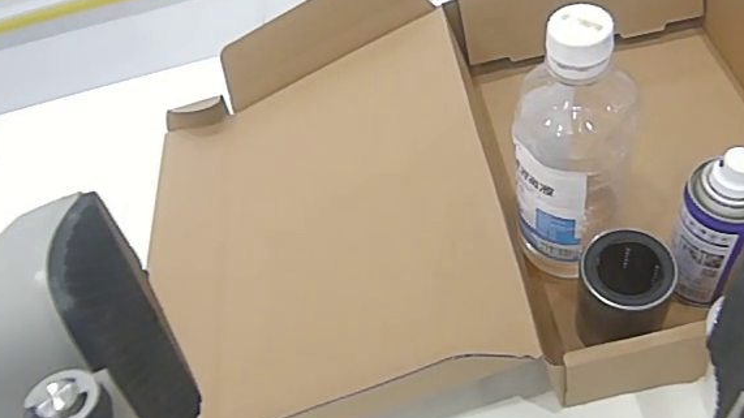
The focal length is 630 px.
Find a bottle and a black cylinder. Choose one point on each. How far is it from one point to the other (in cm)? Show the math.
Bottle: at (577, 111), depth ≈ 29.8 cm
Black cylinder: at (624, 263), depth ≈ 34.2 cm
Gap in the image plane ≈ 8.5 cm
Depth gap = 34.2 − 29.8 = 4.4 cm
Total distance = √(gap in the image plane² + depth gap²) = √(8.5² + 4.4²) = 9.6 cm
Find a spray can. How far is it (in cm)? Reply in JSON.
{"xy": [729, 192], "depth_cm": 30.8}
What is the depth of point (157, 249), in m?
0.474
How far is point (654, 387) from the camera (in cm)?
35.9
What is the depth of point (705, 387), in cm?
35.6
